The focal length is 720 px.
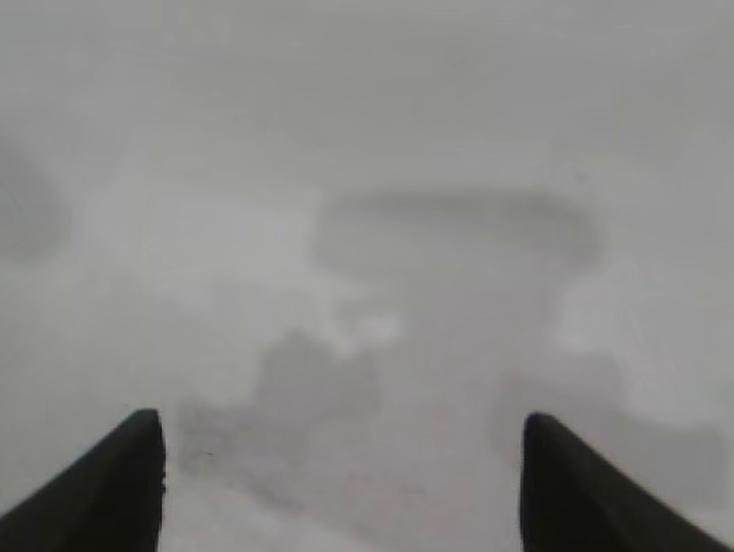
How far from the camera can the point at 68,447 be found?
25.0cm

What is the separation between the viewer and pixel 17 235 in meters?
0.259

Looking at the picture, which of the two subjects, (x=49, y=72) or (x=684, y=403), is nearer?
(x=684, y=403)

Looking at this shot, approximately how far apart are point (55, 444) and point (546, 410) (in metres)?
0.167

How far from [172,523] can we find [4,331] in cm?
9.1

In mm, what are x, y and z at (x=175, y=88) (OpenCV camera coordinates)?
(-68, -67, 256)

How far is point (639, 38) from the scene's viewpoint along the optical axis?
0.777 feet

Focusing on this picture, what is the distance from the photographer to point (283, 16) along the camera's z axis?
0.253 metres

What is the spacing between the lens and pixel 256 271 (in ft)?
0.809

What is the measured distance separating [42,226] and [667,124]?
0.706 ft

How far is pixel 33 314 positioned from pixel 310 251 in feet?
0.337

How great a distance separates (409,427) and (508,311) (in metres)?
0.049

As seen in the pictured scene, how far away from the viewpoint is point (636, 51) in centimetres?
23.7

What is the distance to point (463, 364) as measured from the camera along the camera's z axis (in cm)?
23.5

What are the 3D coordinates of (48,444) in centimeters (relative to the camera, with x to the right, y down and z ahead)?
(-11.1, 5.9, 25.1)

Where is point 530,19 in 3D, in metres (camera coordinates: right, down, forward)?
(0.054, -0.085, 0.242)

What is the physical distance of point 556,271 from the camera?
234 millimetres

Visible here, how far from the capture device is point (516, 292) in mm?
235

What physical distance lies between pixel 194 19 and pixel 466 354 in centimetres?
15.2
